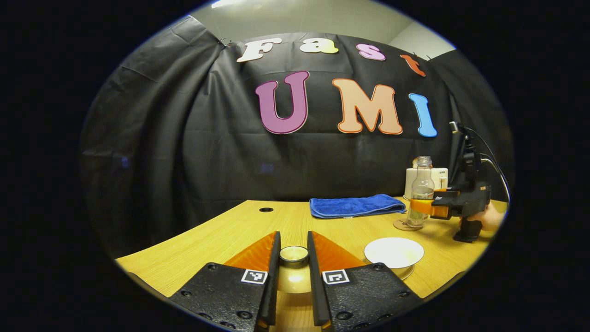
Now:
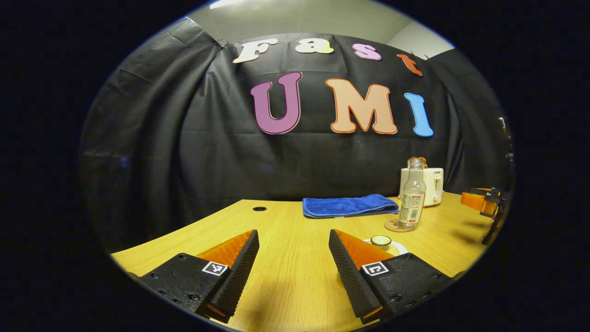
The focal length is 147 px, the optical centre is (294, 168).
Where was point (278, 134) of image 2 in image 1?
[284, 134]
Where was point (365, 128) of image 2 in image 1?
[371, 128]
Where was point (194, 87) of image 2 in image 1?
[198, 86]
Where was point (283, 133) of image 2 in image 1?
[290, 132]
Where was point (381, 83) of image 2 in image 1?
[386, 83]
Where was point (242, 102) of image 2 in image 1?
[247, 101]
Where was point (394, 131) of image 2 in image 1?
[400, 131]
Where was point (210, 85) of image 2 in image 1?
[214, 83]
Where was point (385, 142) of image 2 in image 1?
[391, 142]
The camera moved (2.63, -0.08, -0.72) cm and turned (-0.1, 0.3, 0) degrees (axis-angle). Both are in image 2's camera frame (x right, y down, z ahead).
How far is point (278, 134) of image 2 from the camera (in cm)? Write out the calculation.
Same point in image 1: (284, 134)
Lens distortion: too large to triangulate
Depth by eye ≈ 67.4 cm
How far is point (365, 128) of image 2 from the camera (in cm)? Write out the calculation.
Same point in image 1: (371, 128)
Lens distortion: too large to triangulate
Depth by eye ≈ 60.5 cm
